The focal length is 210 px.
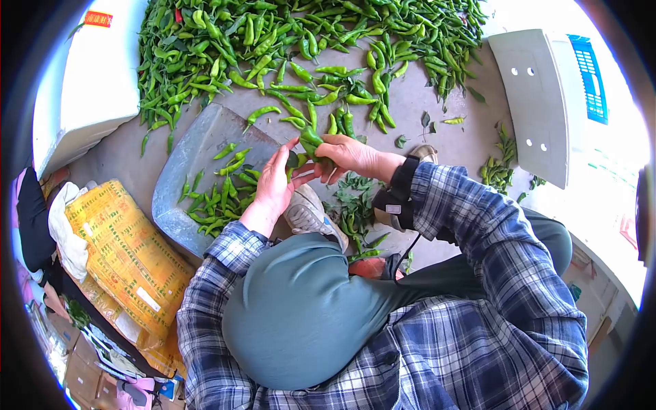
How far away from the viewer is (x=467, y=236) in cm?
25.4

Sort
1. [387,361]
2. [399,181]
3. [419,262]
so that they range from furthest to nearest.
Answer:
[419,262], [399,181], [387,361]

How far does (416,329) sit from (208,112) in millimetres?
526

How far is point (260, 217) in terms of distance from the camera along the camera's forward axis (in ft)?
1.049

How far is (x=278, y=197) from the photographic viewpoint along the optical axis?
1.124ft

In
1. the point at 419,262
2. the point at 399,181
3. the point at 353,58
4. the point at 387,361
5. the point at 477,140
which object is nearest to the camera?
the point at 387,361

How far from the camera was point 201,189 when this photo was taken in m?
0.481

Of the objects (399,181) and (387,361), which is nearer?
(387,361)

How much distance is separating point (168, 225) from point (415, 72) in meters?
0.734

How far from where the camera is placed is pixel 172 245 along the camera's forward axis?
0.542 meters

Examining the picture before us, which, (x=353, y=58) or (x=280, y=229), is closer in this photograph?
(x=353, y=58)

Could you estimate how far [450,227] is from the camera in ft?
0.925

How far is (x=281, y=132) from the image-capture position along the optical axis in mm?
451

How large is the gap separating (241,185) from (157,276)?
0.375 meters

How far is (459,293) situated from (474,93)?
1.843 feet

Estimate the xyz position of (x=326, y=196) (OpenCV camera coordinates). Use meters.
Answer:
(-0.014, -0.045, 0.537)

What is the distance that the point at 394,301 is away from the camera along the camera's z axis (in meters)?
0.278

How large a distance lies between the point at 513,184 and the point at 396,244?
1.949ft

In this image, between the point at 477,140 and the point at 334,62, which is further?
the point at 477,140

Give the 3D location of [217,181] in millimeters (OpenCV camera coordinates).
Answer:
(-294, -85, 479)

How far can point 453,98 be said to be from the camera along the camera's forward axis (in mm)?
455

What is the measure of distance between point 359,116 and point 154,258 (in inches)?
27.32

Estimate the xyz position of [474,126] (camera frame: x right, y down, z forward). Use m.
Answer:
(0.443, -0.271, 0.499)
